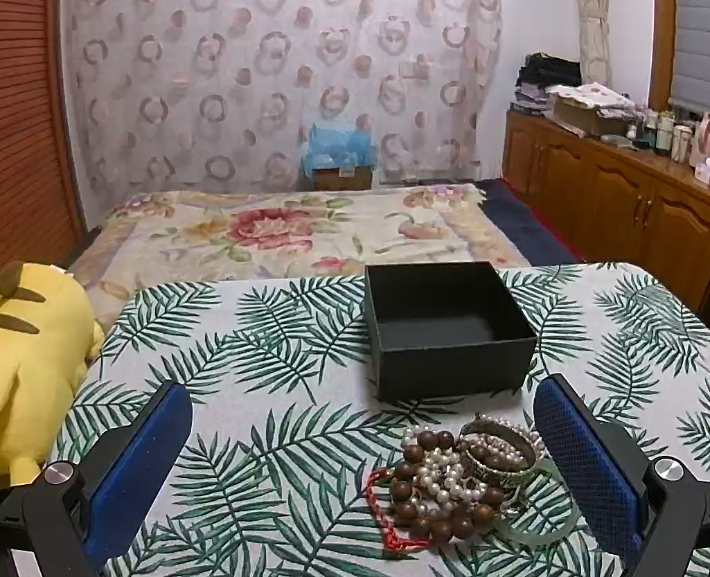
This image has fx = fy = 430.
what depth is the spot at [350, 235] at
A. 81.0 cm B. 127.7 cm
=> B. 127.7 cm
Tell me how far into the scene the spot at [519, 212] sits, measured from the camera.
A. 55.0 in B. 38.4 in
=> A. 55.0 in
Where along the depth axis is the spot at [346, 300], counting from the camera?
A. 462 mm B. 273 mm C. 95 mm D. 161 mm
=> A. 462 mm
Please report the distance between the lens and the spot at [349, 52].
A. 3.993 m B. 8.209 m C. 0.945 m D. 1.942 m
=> D. 1.942 m
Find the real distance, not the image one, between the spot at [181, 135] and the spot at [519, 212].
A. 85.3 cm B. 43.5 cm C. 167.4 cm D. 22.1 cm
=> C. 167.4 cm
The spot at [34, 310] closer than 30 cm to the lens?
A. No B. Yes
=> A. No
